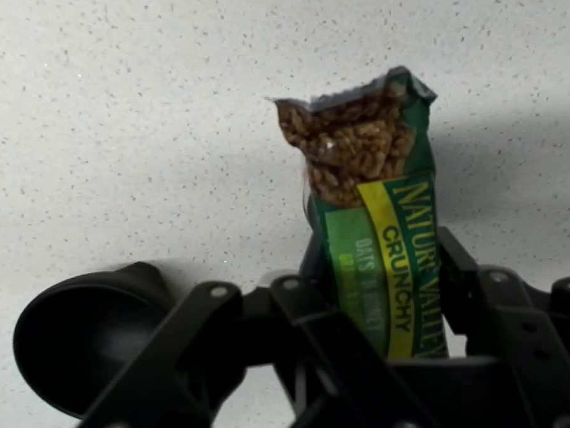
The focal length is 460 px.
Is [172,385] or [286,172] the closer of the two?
[172,385]

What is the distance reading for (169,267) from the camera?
36.7 cm

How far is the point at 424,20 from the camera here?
0.964ft

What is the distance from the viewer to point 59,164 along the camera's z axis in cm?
33.5

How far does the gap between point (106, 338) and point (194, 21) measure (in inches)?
9.75

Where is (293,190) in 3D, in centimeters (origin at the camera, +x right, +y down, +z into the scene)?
(0.6, -1.7, 34.1)

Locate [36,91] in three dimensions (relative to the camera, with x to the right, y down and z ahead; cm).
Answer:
(-16.8, -8.3, 31.5)

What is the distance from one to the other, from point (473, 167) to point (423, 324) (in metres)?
0.218

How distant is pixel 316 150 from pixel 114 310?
0.277m

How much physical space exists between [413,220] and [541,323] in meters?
0.053

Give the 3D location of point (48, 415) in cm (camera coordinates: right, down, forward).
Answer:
(-21.7, 18.5, 43.0)

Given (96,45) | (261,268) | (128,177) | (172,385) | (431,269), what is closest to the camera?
(172,385)

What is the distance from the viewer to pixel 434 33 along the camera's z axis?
0.297m

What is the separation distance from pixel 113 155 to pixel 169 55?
3.23 inches

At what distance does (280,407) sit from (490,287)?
34.8 centimetres

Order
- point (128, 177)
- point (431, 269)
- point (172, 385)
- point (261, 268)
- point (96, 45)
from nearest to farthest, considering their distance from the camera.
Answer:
point (172, 385)
point (431, 269)
point (96, 45)
point (128, 177)
point (261, 268)

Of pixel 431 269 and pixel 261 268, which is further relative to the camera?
pixel 261 268

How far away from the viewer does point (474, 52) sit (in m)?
0.301

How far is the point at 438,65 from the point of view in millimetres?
305

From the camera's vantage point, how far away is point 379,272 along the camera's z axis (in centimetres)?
14.3

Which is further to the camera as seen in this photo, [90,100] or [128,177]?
[128,177]

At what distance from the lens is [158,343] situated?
102 mm

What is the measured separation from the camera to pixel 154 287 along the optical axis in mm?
334
